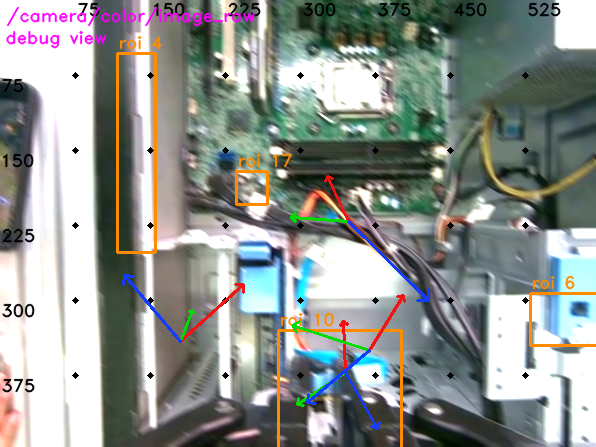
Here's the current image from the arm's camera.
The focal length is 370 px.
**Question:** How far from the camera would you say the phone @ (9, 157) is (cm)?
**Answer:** Depth: 35.4 centimetres.

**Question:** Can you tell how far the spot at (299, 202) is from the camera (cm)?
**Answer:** That's 35.0 centimetres.

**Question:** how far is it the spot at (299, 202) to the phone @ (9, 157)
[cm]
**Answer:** My estimate is 28.5 centimetres.

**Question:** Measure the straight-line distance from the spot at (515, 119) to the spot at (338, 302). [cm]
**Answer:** 25.3 centimetres

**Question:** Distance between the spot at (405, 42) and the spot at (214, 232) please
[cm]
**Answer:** Somewhere around 25.8 centimetres.

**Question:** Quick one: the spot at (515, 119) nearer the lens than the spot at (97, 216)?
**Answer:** No.

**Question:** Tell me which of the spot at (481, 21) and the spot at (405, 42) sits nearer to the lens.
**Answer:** The nearer one is the spot at (481, 21).

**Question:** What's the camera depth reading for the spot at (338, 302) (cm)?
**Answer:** 37.3 centimetres or so.

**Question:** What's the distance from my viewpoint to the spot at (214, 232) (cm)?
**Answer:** Close to 36.1 centimetres.

